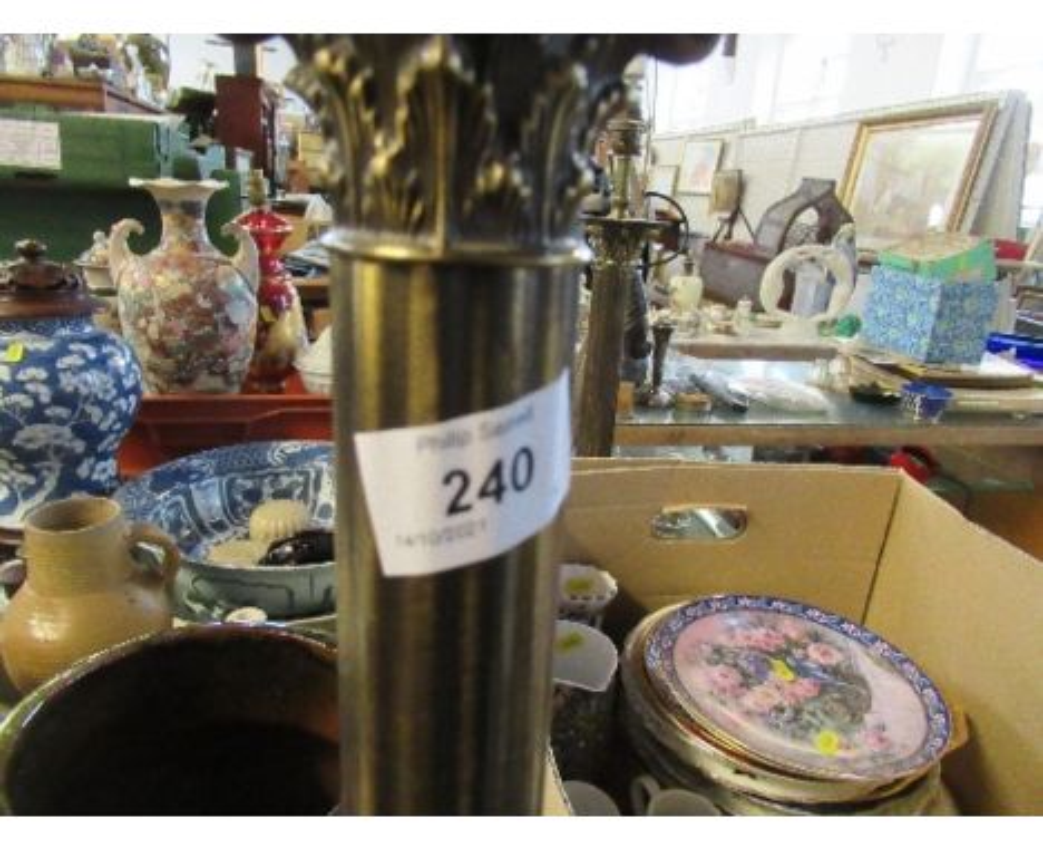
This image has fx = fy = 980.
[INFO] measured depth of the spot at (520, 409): 12.1 inches.
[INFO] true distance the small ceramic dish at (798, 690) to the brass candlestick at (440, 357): 15.1 inches.
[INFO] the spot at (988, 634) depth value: 23.8 inches.
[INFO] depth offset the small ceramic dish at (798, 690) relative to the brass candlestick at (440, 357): 11.1 inches.
